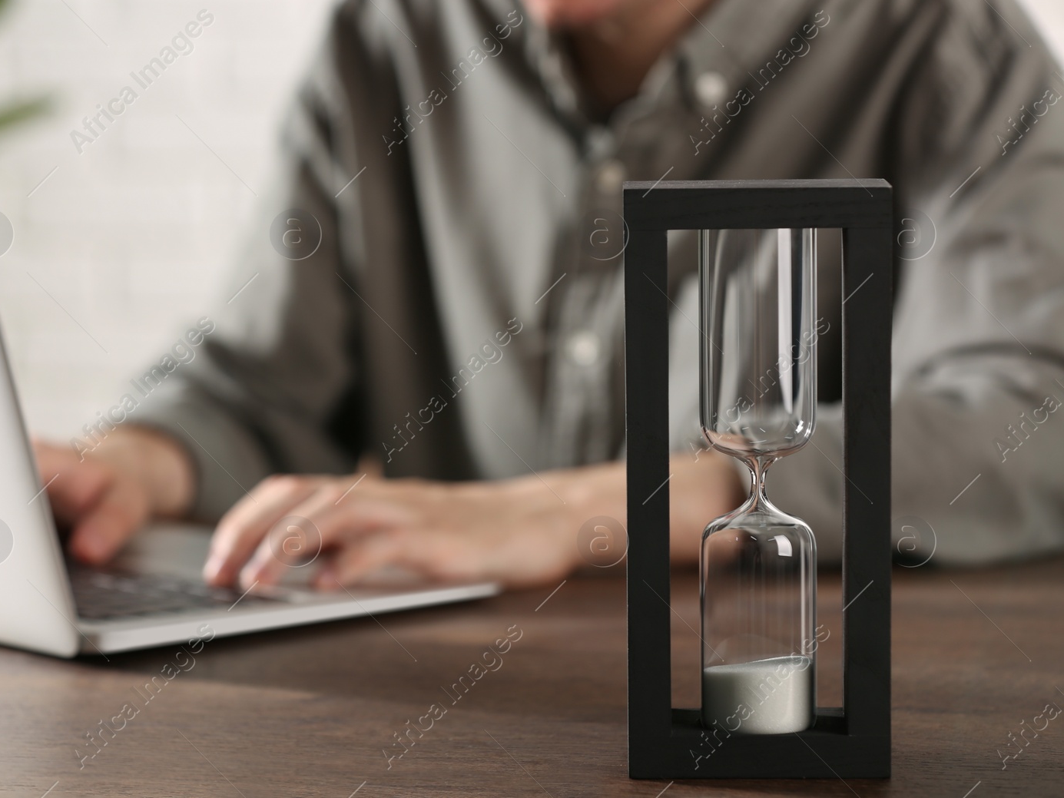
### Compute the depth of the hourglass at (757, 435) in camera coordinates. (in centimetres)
~45.2 centimetres

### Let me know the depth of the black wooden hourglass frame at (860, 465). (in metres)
~0.452 metres

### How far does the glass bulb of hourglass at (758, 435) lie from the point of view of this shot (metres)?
~0.452 metres

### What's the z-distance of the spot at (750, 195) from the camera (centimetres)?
~44.2 centimetres

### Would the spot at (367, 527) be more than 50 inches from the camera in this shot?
no

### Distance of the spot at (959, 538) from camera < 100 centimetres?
yes

